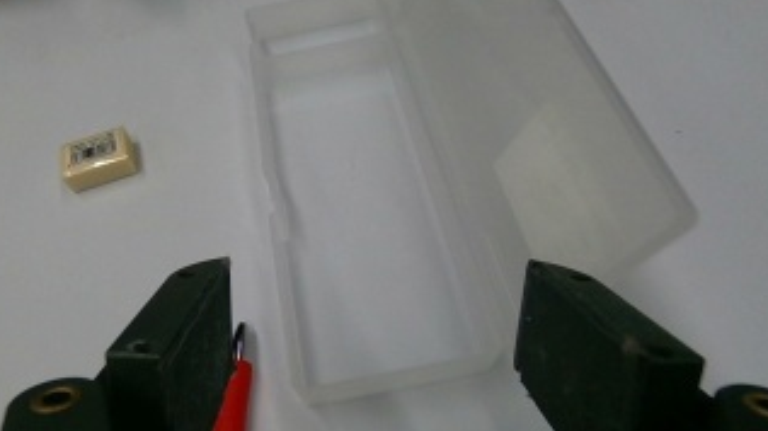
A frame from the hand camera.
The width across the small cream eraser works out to 2.3 cm.
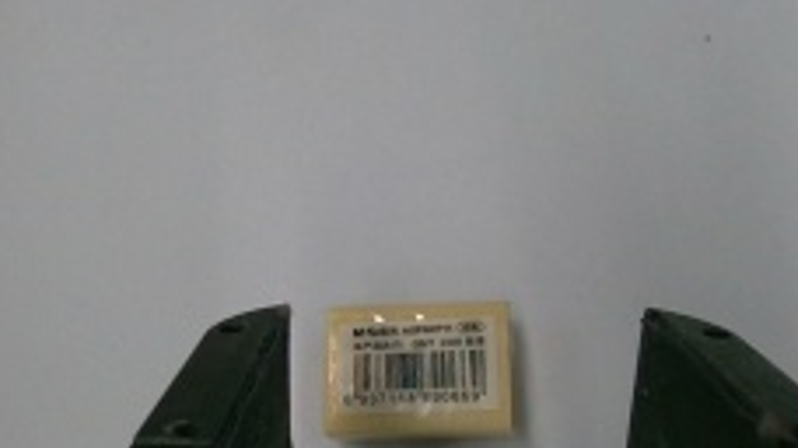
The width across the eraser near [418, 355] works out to 3.1 cm.
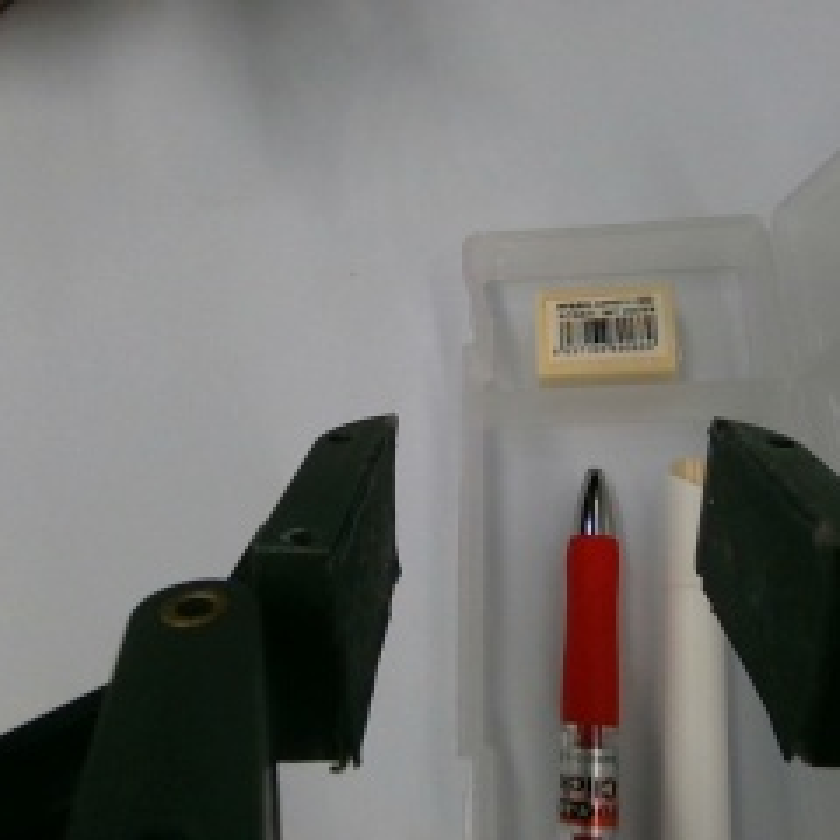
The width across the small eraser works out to 3.1 cm.
